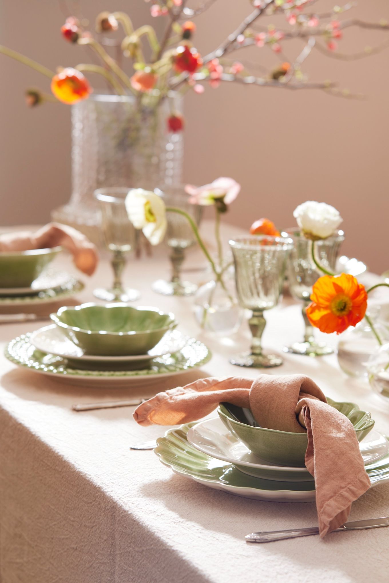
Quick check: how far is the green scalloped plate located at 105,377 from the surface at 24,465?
Close to 0.17 meters.

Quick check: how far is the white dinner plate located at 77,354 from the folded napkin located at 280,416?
Close to 0.40 meters.

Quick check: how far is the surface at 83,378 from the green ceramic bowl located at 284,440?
Close to 0.37 meters.

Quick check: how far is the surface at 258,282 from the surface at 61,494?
Close to 0.45 meters.

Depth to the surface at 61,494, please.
About 1.22 meters from the camera.

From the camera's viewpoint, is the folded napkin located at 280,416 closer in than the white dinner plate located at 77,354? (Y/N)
Y

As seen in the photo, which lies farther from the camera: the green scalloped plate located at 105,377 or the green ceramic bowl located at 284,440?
The green scalloped plate lies farther out.

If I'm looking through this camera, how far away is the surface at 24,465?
I'd estimate 1.30 meters.

